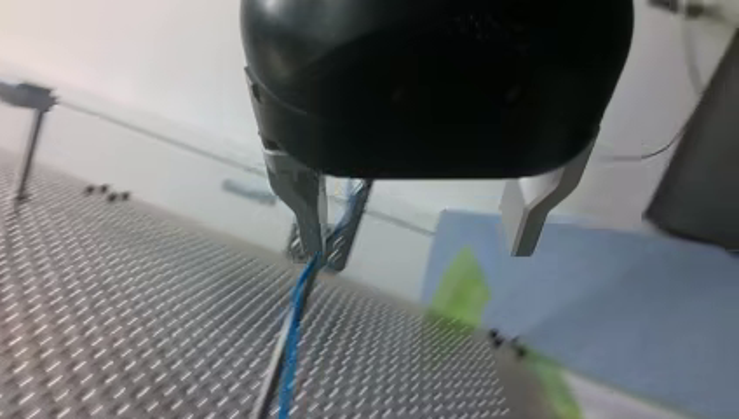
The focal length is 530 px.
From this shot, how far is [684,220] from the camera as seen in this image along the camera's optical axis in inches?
44.61

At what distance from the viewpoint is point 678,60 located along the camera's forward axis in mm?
1187

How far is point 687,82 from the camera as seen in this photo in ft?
3.915

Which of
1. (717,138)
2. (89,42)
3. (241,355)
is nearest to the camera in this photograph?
(241,355)

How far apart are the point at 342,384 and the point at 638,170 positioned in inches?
42.46

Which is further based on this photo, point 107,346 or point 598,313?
point 598,313

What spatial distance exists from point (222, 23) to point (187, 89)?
0.610 ft

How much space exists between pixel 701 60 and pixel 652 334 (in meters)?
0.692

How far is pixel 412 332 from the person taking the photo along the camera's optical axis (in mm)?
560

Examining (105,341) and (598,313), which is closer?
(105,341)

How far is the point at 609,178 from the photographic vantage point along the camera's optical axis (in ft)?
4.040

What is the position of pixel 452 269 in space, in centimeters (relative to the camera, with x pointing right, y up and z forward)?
(10.0, -5.7, 68.9)

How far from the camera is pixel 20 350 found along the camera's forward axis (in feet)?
0.978

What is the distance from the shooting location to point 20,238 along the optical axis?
0.445 meters

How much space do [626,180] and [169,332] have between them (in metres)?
1.136

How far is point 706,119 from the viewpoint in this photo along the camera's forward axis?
3.776 feet

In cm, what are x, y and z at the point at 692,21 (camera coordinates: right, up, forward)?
(70.2, 45.2, 117.3)
